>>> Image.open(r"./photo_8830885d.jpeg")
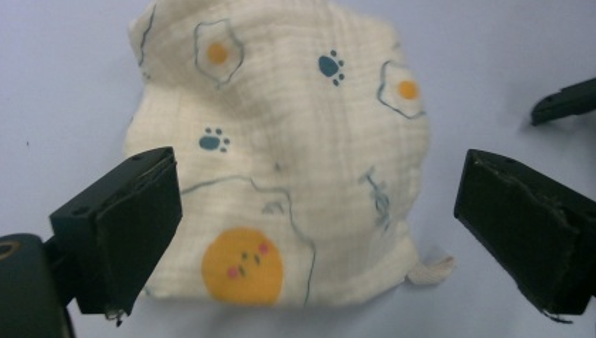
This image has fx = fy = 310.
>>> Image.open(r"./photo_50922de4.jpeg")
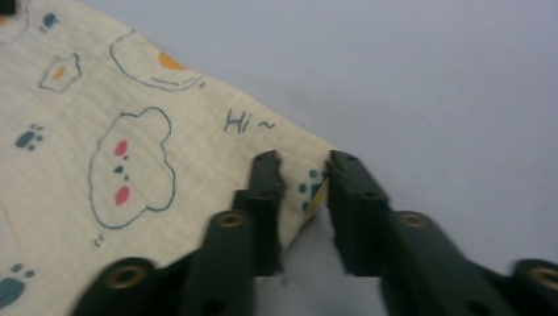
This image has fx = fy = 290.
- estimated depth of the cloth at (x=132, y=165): 136 millimetres
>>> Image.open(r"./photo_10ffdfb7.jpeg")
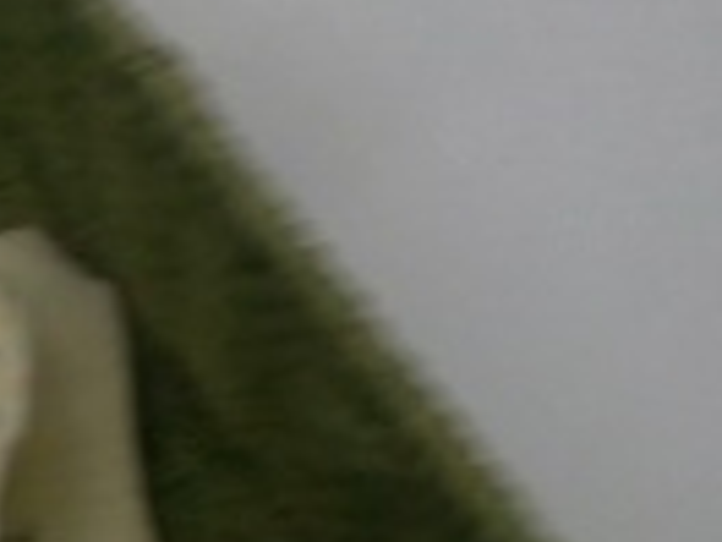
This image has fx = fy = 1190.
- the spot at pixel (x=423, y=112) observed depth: 279 millimetres
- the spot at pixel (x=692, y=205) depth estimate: 277 millimetres
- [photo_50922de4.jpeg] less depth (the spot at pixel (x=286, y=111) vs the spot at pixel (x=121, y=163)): the spot at pixel (x=121, y=163)
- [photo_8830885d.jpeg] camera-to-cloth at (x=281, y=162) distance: 146 millimetres
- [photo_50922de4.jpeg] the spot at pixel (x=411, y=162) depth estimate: 138 millimetres
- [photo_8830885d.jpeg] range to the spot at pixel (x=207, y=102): 164 millimetres
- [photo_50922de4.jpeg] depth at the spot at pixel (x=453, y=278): 51 millimetres
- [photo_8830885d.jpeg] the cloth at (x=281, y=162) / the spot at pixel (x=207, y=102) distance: 55 millimetres
